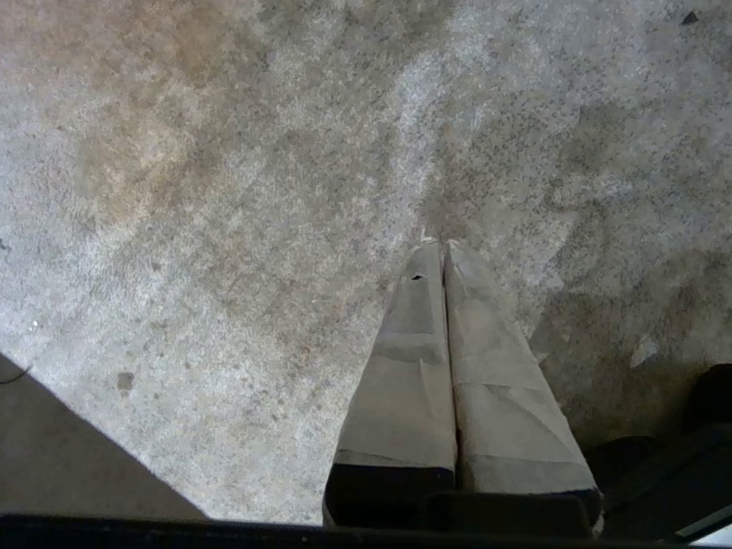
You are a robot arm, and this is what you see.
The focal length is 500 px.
Q1. What's the depth to the point at 383,61?
A1. 47.1 cm.

Q2. Range to the point at 106,223?
A2. 52.4 cm.

Q3. Give me the depth of the point at 156,409.
A3. 55.8 cm.

Q4. Can you tell if the point at 62,495 is more than 30 cm away from the camera? Reply YES or NO.
A4. YES.

Q5. Going by depth from the camera, is the point at 185,473 the nearer one relative to the point at 531,142? Reply YES or NO.
A5. NO.

